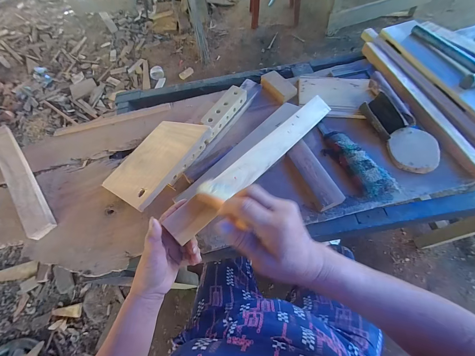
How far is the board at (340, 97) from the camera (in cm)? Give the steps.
Edge pixels: (297, 93), (373, 97)
Physical size: about 19.1 cm
Size in the image = sqrt((373 - 297)^2 + (97 - 93)^2) = 76 px
Focal length: about 220 px
Distance = focal length * physical size / size in the image = 220 * 19.1 / 76 = 55.3 cm
